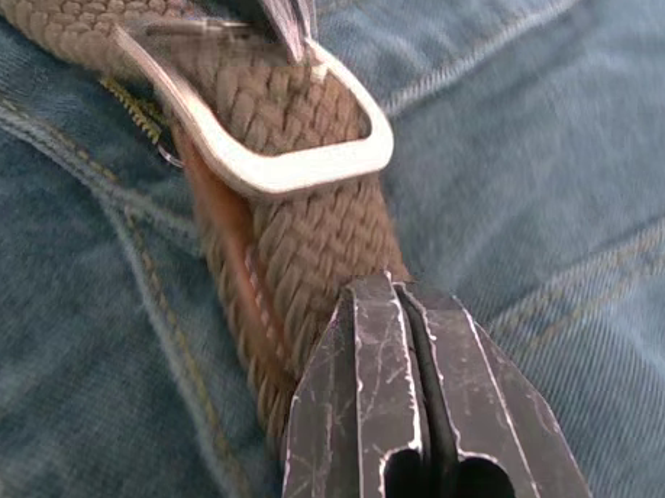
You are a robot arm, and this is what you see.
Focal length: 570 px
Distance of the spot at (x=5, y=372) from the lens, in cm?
10cm.
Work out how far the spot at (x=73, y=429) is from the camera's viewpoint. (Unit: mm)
97mm.
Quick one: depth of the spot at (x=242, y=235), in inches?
4in.
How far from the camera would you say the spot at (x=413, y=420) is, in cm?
6cm.
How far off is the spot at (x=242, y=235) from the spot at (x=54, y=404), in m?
0.04m.
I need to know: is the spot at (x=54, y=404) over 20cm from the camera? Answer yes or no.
No.
